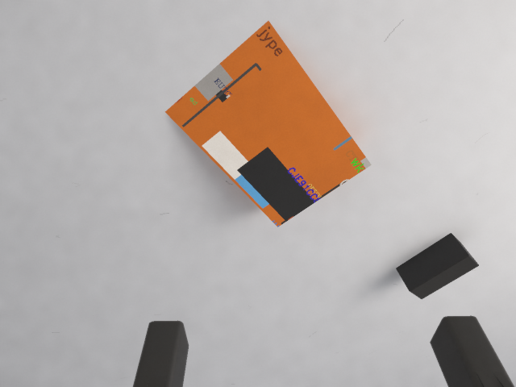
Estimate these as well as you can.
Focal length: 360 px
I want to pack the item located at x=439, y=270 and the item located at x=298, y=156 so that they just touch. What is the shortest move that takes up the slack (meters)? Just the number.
0.159

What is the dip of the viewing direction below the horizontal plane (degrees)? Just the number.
48

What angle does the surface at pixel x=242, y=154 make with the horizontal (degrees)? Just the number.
12

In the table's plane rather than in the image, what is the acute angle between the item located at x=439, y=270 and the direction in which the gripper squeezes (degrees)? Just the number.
44

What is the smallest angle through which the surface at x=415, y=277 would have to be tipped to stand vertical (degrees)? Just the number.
0

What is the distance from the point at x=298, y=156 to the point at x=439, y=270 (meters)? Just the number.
0.197

